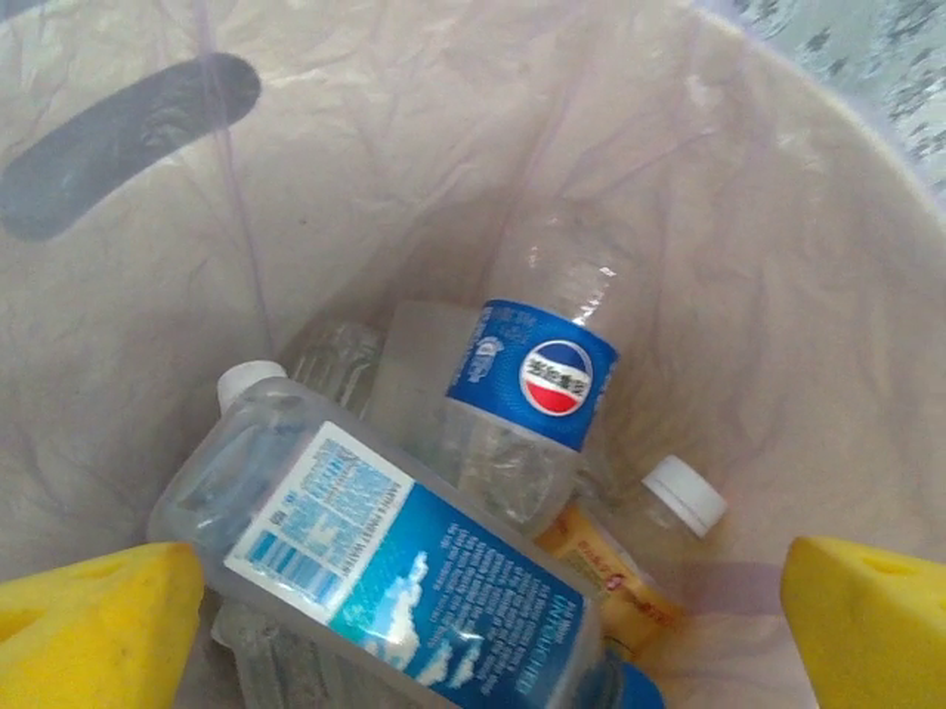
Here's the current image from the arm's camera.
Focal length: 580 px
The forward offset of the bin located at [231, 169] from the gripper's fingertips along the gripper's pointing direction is 15.2 centimetres.
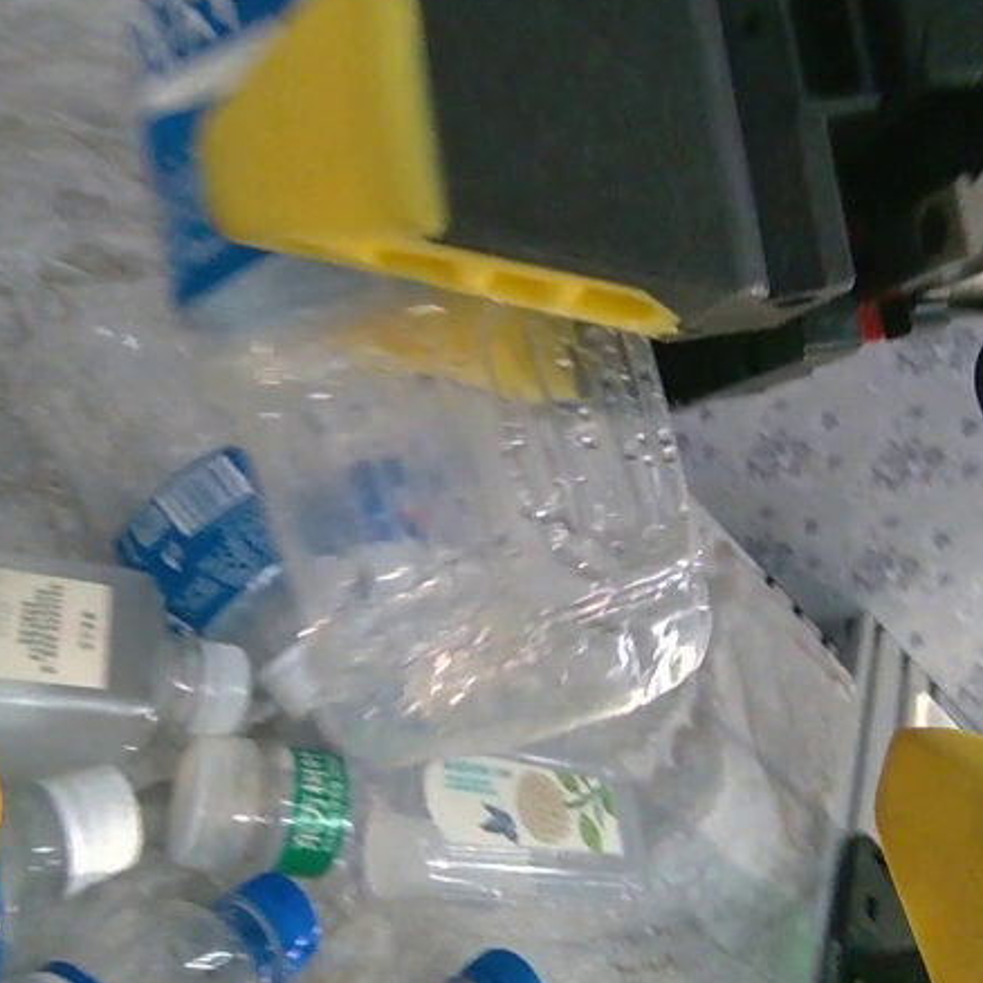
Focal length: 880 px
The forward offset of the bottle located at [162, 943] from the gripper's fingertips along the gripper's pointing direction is 10.7 centimetres.
